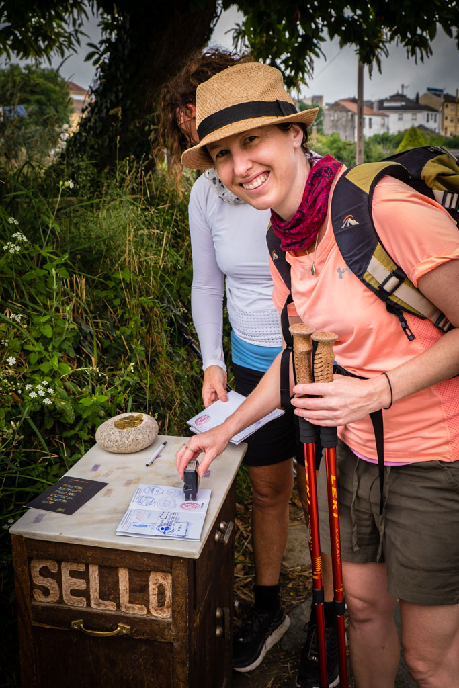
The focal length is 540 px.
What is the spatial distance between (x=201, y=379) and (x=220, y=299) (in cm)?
121

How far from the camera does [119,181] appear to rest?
4797 millimetres

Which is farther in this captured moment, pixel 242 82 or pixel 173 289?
pixel 173 289

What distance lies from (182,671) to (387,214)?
4.76ft

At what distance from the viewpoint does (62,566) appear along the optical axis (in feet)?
5.37

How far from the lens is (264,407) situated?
198cm

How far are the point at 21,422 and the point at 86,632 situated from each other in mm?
1051

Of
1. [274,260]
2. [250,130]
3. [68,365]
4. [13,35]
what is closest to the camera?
[250,130]

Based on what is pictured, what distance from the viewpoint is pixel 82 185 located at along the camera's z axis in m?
4.40

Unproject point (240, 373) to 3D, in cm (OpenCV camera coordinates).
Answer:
(5, 14, 260)

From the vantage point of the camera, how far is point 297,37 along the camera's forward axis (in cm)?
498

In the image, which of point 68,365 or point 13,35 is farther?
point 13,35

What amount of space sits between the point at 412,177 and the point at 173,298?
8.08ft

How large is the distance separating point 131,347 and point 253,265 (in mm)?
1216

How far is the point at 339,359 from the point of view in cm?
165

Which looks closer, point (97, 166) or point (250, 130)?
point (250, 130)

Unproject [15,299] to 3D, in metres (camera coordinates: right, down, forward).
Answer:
(-1.12, -0.23, 2.81)

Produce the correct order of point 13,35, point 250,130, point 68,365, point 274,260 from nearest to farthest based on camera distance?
point 250,130
point 274,260
point 68,365
point 13,35

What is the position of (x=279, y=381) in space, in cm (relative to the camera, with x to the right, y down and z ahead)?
(18, 14, 196)

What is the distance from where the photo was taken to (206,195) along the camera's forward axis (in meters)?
2.44

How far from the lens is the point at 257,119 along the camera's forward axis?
154 cm

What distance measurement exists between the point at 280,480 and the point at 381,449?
1.07 m

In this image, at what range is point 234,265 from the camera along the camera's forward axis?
2363 millimetres
